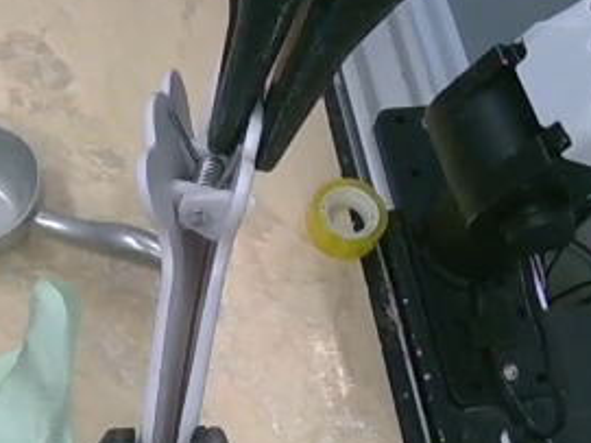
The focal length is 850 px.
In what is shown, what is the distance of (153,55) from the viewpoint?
56.9 cm

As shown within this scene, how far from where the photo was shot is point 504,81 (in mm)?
408

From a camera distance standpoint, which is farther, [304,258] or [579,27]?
[304,258]

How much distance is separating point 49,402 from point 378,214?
300 mm

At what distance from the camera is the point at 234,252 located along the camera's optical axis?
51.1 centimetres

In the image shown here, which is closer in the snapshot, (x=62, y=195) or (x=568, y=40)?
(x=568, y=40)

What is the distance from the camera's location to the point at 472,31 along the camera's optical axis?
2.056 ft

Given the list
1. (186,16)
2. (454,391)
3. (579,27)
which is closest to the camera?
(579,27)

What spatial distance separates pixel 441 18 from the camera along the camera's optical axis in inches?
24.54

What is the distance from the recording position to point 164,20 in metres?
0.585

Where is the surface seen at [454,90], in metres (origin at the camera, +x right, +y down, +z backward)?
(0.076, -0.062, -0.429)

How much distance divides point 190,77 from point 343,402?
0.775 ft

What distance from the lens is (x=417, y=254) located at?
520 mm

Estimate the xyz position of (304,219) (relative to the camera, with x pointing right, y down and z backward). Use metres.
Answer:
(0.005, -0.001, -0.531)

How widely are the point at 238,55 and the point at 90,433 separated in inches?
13.08

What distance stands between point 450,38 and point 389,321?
221mm

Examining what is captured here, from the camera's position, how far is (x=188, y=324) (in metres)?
0.165

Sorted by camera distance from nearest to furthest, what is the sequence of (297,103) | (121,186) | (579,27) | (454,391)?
(297,103)
(579,27)
(454,391)
(121,186)

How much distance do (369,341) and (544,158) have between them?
0.162 metres

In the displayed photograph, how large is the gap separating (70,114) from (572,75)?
0.302 metres

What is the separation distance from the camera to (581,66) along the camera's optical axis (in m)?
0.377

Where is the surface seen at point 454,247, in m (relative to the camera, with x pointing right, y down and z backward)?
(0.088, 0.015, -0.487)

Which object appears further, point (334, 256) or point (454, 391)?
point (334, 256)
